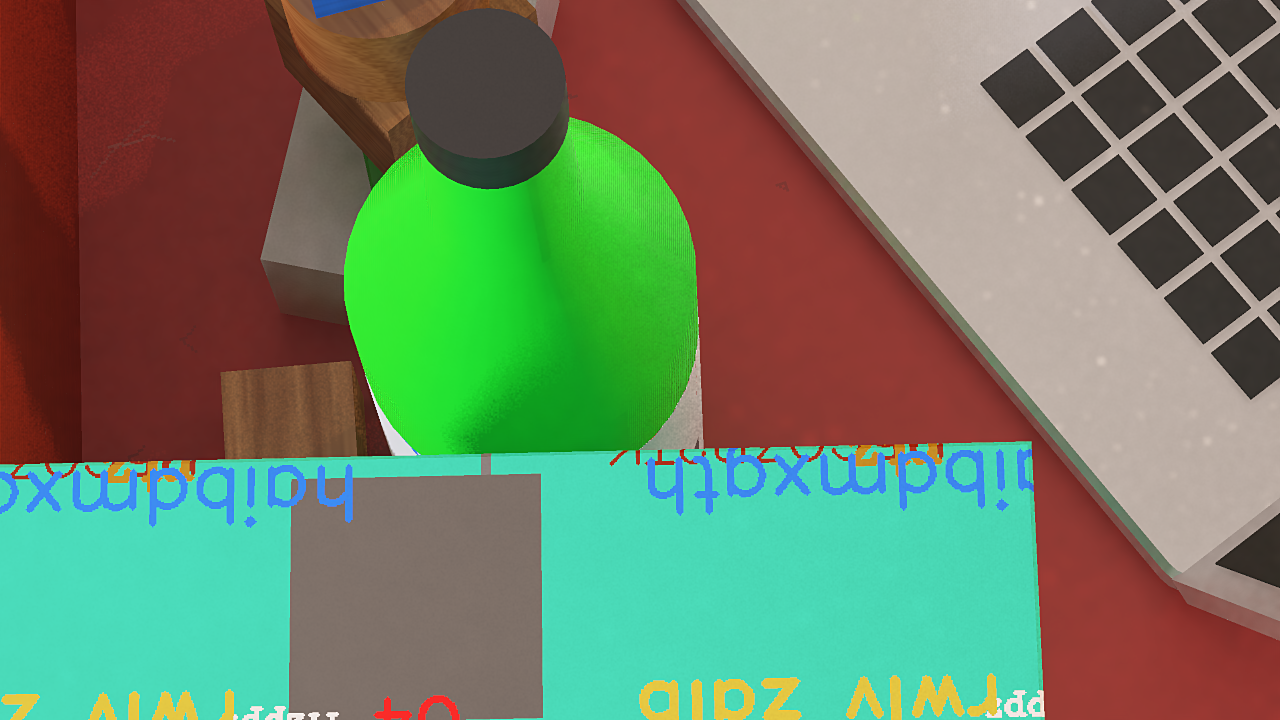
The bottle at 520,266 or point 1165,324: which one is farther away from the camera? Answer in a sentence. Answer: I think point 1165,324.
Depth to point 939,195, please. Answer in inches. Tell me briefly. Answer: Somewhere near 40 inches.
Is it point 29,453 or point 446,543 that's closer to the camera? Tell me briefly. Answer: Looks like point 446,543.
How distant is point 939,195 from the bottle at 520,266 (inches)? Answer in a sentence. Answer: It's about 10 inches.
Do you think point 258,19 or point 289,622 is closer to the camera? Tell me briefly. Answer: Point 289,622, I think.
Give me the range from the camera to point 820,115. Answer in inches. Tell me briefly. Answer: 40 inches.
